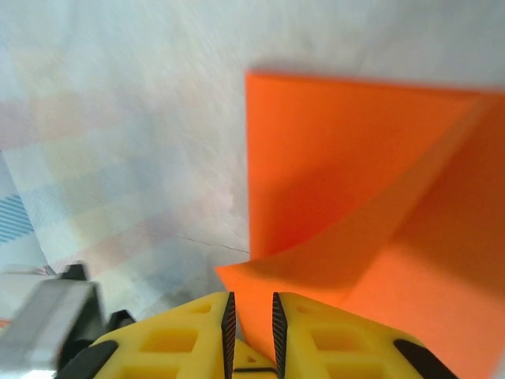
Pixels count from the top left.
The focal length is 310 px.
Question: lateral/vertical alignment correction for the paper @ [355, 174]
Use a full sentence.
Answer: To line the gripper up with the paper @ [355, 174], it should move 31 millimetres right and 35 millimetres up.

Question: How far away along the pointing direction is the paper @ [355, 174] from the gripper fingertips? Use a full sentence.
Answer: The remaining forward travel before the fingers are even with the paper @ [355, 174] is 20 millimetres.

